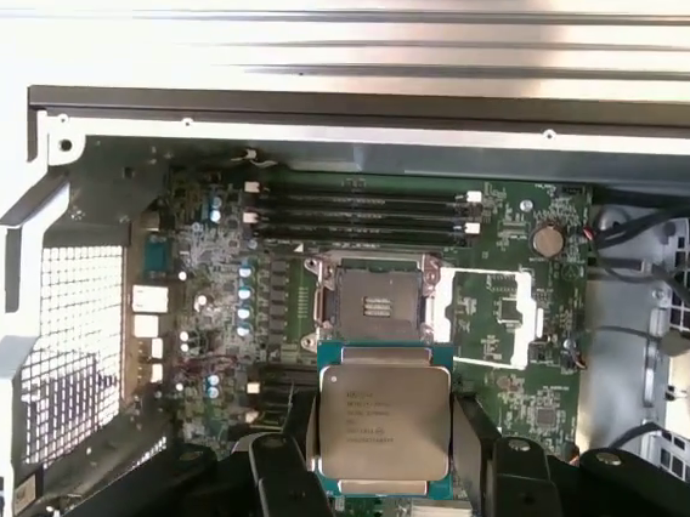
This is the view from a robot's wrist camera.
If I'm looking through this camera, how far away is point (112, 0) (cm)? A rough figure will do. Spell it out. nineteen centimetres
At what distance from the camera does the cpu seen at (385, 418) appear (cm)? A rough figure will do. Spell it out. sixteen centimetres
Does the camera see point (317, 220) at a greater distance than point (256, 492)? yes
How far away does point (224, 238) sit from the point where this was shot (cm)? A rough figure will do. Spell it out. thirty-four centimetres
Say the depth of point (331, 277). Report lengths in cm. A rough figure will do. Spell it out. thirty-three centimetres
Not the pixel distance, the real one: how far is the cpu seen at (385, 418) from point (331, 277) (cm)? A rough figure will do. Spell it out. eighteen centimetres
Which has the larger distance to the camera, point (439, 188) or point (429, 103)? point (439, 188)
